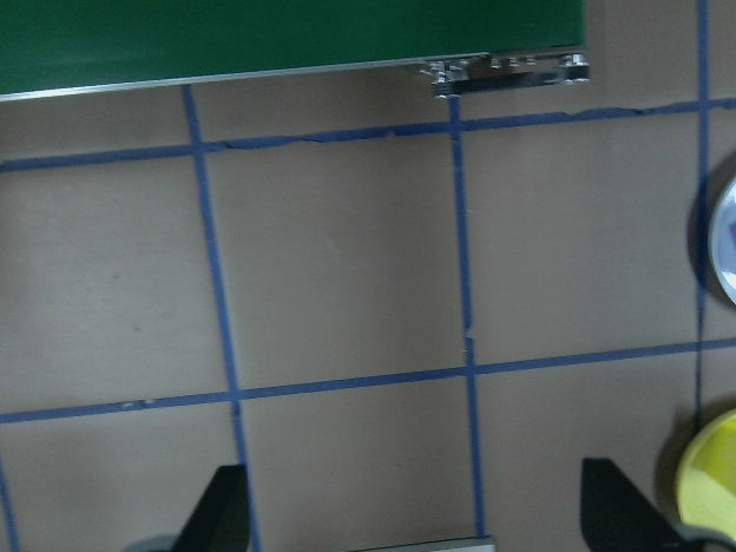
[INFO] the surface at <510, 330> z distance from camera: 55.1 cm.
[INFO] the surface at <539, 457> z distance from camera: 58.0 cm.
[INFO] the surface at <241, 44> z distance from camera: 41.6 cm.
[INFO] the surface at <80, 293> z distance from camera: 52.1 cm.
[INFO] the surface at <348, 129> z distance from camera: 50.5 cm.
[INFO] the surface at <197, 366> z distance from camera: 54.1 cm.
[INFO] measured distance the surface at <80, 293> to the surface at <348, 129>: 29.8 cm.
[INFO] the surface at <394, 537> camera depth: 58.9 cm.
